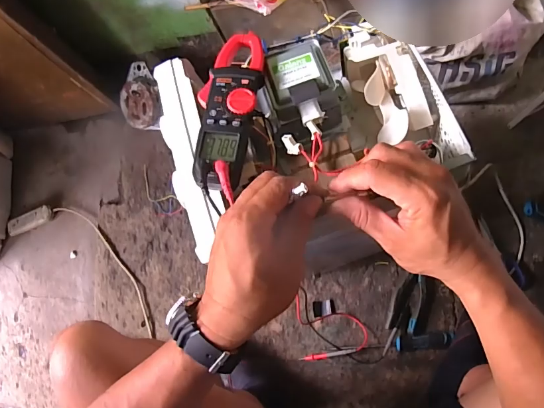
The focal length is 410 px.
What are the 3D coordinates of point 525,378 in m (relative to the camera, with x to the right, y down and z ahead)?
(0.208, 0.150, 0.271)

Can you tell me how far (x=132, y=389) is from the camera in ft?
1.008

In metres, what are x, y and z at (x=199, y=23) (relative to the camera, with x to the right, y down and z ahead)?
(-0.161, -0.380, 0.801)

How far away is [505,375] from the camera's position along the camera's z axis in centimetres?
28.8

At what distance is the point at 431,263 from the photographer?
0.303 meters

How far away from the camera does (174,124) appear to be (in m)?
0.434

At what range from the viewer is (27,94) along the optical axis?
2.941 feet

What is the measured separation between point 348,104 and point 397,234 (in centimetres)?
25.3

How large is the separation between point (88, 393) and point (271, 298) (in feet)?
0.805

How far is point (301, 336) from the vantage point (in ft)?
2.583

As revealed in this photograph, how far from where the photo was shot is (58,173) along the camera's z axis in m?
1.020

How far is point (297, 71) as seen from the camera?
1.368 feet

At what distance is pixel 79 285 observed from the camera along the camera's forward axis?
94.8 centimetres

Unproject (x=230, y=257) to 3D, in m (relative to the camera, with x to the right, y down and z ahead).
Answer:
(-0.031, 0.039, 0.296)
